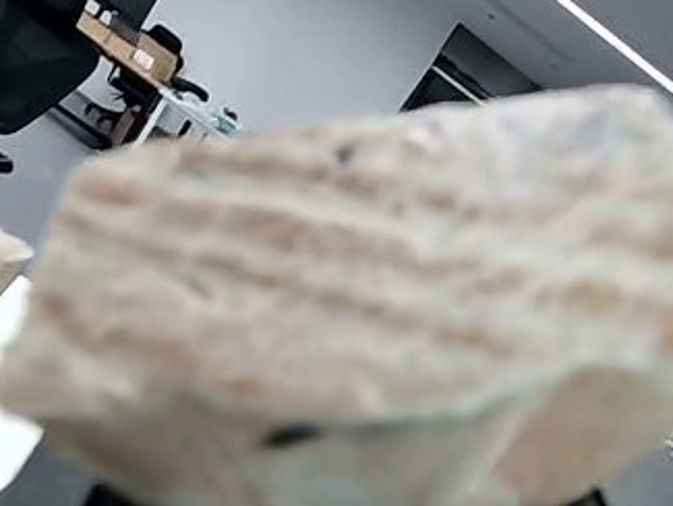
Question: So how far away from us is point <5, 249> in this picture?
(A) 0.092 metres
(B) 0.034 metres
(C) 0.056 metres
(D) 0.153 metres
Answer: D

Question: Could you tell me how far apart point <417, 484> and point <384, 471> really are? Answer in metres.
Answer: 0.004 metres.

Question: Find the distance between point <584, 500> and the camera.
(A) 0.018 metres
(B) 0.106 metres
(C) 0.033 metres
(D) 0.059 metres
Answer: D

